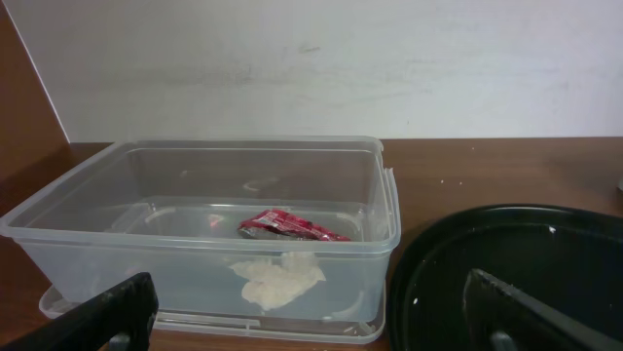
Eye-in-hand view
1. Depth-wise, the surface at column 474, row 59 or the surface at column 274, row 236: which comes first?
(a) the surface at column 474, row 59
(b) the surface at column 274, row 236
b
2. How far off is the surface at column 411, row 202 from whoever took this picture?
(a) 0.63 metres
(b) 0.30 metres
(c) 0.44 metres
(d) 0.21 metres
c
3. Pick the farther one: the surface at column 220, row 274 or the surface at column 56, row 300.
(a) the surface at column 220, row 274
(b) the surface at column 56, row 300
b
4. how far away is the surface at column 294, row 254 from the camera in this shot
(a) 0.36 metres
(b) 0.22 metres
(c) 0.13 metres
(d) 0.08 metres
b
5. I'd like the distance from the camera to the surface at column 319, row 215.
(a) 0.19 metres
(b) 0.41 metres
b
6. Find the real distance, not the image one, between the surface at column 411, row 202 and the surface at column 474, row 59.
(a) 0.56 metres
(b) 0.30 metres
b
